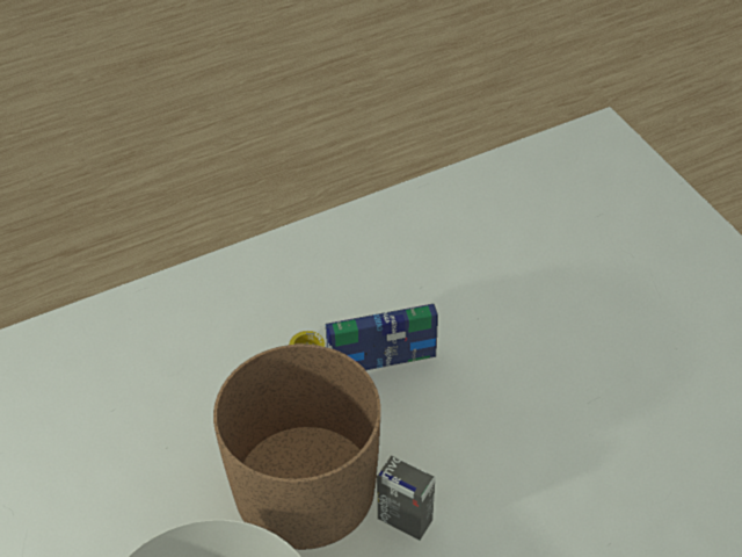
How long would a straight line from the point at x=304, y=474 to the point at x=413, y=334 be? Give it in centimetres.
15.8
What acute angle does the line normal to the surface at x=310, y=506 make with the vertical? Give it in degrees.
88
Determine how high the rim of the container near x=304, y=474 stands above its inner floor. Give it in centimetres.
10.7
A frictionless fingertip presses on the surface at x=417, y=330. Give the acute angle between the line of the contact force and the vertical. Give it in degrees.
90
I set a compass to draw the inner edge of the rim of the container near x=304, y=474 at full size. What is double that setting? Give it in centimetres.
12.4
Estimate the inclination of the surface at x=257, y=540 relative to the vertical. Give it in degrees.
9
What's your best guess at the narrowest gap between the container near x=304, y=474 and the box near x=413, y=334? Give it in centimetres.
5.2
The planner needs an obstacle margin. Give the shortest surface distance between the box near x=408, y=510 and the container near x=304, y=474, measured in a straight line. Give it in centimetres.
0.6
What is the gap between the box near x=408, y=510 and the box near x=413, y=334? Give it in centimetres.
13.5
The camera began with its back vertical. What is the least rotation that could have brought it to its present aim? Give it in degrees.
48
